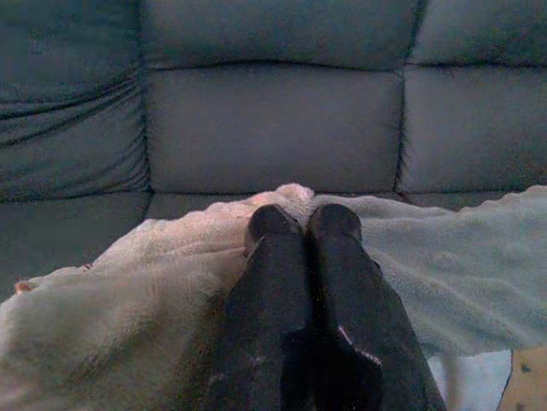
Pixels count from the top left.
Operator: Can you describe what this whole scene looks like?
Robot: Two dark gripper fingers reach forward toward a dark blue-grey couch with padded back sections. Soft, fuzzy cloth in beige and pale grey-green tones is spread out in front of the couch back.
Operator: Taking depth into account, what's the distance between pixel (532, 80) and the point at (128, 300)?
Robot: Best guess: 38.9 in.
Operator: Tell me if the point at (128, 300) is farther away than pixel (472, 304). Yes or no?
Robot: No.
Operator: Is pixel (180, 34) located more distant from the camera compared to pixel (146, 380)? Yes or no?
Robot: Yes.
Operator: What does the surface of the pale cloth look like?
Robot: It looks soft and fuzzy, with loose folds.
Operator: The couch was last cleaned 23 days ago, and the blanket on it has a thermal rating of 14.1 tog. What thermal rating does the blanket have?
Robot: 14.1 tog
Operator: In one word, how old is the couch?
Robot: Unknown
